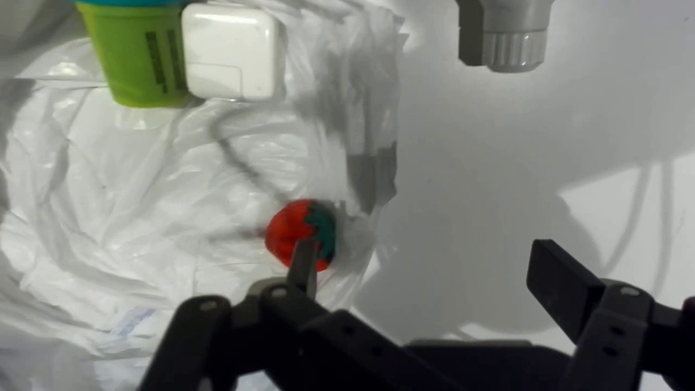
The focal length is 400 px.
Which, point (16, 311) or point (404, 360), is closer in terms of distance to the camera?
point (404, 360)

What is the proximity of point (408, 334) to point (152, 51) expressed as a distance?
26.8 cm

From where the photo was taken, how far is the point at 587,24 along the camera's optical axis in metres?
0.227

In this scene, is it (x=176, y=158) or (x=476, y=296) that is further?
(x=476, y=296)

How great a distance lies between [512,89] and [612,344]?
0.615ft

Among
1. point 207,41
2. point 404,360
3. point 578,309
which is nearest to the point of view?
point 404,360

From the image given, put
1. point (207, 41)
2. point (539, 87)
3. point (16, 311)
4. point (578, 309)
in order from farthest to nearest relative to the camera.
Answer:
point (16, 311), point (539, 87), point (207, 41), point (578, 309)

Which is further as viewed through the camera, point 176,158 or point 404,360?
point 176,158

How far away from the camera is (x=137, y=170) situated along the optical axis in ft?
0.800

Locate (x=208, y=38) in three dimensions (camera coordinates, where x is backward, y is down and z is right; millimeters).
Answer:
(-192, -77, -68)

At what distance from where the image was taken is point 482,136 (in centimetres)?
25.4

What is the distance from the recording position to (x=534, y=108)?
24.8 centimetres

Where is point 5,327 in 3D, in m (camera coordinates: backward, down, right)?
(-0.255, 0.083, -0.220)

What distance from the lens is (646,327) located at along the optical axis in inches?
3.68

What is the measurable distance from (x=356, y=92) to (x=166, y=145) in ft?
0.422

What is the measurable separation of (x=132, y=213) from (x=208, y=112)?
85mm

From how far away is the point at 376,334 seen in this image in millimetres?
90

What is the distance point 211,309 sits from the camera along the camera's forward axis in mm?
105

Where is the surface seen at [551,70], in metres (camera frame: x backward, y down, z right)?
(-0.238, -0.076, 0.121)

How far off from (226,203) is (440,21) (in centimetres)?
16.9

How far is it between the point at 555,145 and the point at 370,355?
22.9 centimetres

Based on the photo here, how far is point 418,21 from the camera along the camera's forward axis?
0.222 metres

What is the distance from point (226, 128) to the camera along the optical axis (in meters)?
0.237
